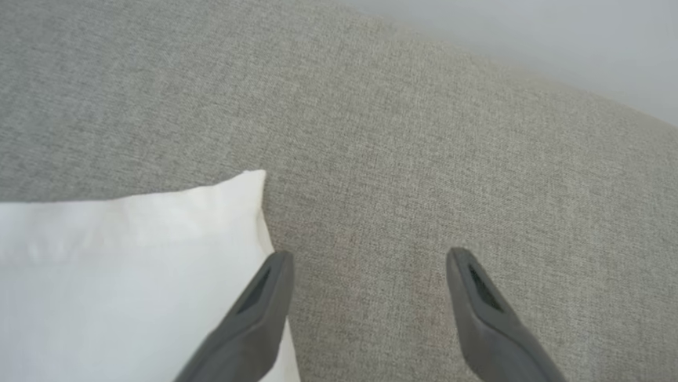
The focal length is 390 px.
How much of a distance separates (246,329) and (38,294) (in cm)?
9.0

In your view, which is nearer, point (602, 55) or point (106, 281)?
point (106, 281)

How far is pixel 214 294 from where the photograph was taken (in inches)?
5.37

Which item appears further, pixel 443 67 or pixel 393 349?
pixel 443 67

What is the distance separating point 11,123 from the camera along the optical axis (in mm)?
158

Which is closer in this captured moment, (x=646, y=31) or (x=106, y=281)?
(x=106, y=281)

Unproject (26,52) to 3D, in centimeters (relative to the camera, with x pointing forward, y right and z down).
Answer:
(17.4, -12.5, -5.5)

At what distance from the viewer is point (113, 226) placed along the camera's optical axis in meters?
0.144

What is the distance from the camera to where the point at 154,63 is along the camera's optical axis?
180 mm

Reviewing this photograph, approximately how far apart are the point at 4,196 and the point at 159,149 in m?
0.053

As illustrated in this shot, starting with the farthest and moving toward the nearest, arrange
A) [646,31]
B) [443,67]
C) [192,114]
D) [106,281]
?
[646,31] → [443,67] → [192,114] → [106,281]

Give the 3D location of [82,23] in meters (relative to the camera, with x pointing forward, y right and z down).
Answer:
(0.186, -0.108, -0.070)

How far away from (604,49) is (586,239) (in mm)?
274

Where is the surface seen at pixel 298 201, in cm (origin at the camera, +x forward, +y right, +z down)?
(15.9, -1.6, 0.4)

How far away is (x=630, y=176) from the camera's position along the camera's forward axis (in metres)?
0.206

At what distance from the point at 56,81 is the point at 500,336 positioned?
18.7 centimetres

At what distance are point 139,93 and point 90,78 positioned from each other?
0.020 metres

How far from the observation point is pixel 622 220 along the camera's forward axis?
18.8cm

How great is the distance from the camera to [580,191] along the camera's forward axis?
7.50 inches

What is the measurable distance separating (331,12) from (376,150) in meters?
0.086

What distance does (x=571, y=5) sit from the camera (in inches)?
13.22

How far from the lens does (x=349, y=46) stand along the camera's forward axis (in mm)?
206

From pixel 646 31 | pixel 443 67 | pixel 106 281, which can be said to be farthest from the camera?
pixel 646 31
